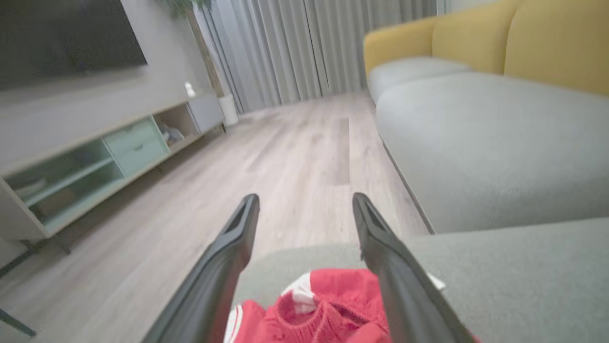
Q1. I want the one farther from the camera, the spot at pixel (259,59) or the spot at pixel (503,183).
A1. The spot at pixel (259,59)

Q2. depth of the spot at pixel (60,257)
A2. Approximately 3.9 feet

Q3. Find which of the spot at pixel (353,13) and the spot at pixel (64,205) lies farther from the camera.
A3. The spot at pixel (353,13)

Q4. camera to the spot at pixel (495,320) longer than camera to the spot at pixel (279,52)?
A4. No

Q5. Please estimate how far the spot at pixel (503,183) lies from the spot at pixel (495,320).
A5. Approximately 1.1 feet

